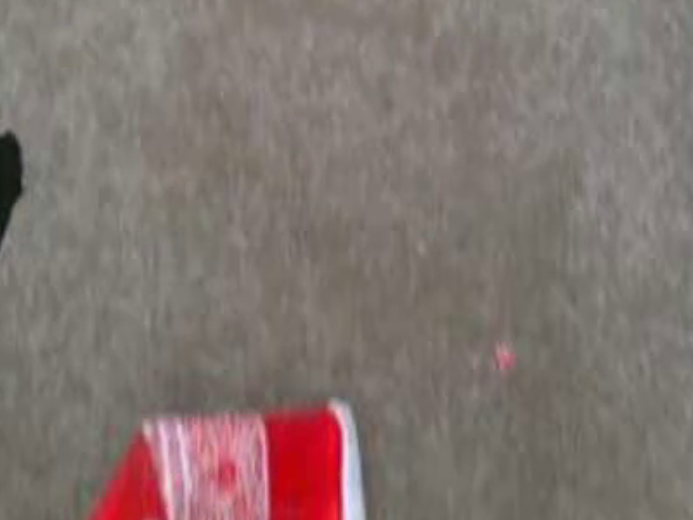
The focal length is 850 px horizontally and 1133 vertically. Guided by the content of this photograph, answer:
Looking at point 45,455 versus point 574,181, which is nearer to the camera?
point 45,455

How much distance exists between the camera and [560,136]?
0.994 feet

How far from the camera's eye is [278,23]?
29.9 centimetres

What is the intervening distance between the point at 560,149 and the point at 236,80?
0.381 ft

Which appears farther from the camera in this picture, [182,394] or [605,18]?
[605,18]

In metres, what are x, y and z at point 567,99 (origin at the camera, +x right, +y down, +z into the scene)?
(0.080, -0.044, 0.308)

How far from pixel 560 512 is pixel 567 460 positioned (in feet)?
0.041

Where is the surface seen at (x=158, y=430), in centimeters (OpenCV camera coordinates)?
(-4.7, 3.1, 21.1)

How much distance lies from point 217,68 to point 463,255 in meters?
0.097

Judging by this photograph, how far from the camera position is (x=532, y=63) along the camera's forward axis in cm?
31.1

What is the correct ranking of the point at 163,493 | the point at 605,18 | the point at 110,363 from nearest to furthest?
the point at 163,493, the point at 110,363, the point at 605,18

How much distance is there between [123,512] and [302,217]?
0.334ft

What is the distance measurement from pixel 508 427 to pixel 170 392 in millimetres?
104

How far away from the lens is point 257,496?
0.226 m

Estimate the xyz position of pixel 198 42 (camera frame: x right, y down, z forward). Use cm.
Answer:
(-5.2, -5.8, 29.2)

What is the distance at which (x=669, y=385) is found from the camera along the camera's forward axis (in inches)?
11.04

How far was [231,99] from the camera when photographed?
28.7 cm

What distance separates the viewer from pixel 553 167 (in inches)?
11.75

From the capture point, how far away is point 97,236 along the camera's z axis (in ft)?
0.872

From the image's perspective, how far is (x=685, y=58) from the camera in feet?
1.054

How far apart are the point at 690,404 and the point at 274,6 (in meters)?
0.173

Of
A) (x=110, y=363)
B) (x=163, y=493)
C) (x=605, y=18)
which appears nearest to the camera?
(x=163, y=493)
